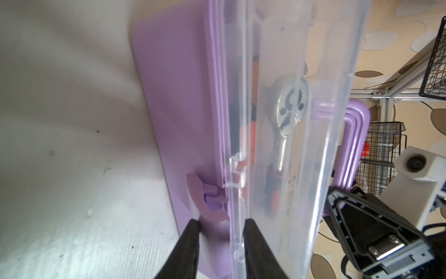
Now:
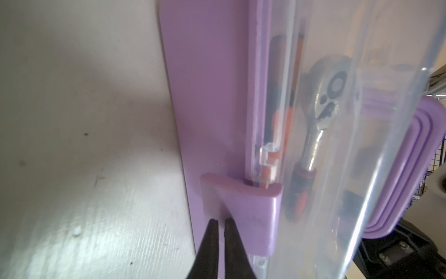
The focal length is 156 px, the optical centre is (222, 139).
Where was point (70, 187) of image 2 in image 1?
[85, 174]
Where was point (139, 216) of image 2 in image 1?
[138, 204]
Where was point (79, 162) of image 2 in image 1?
[92, 154]
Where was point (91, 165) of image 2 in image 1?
[100, 158]
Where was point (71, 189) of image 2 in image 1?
[86, 176]
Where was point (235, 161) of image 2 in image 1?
moved
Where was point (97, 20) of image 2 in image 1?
[106, 45]
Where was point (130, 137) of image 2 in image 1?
[131, 135]
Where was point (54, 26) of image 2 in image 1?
[77, 51]
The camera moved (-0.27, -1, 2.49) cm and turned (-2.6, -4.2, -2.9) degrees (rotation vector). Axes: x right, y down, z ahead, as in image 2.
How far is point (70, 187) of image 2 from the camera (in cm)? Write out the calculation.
Same point in image 1: (85, 174)
Lens distortion: small
With the camera's turn undone = (85, 174) rotated by (2.6, 4.2, 2.9) degrees = (104, 159)
Shift in x = 104 - 70 = 34 px
Pixels from centre = 104 - 222 = -118 px
Depth = (focal length * move right - pixels from centre * move ahead) / shift = (156 * (-0.27) - (-118) * 2.49) / 34 = (-42.12 - (-293.82)) / 34 = 251.7 / 34 = 7.4 cm
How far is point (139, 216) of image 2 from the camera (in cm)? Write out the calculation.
Same point in image 1: (138, 204)
Lens distortion: small, but non-square pixels can throw off triangulation
Depth: about 11.0 cm
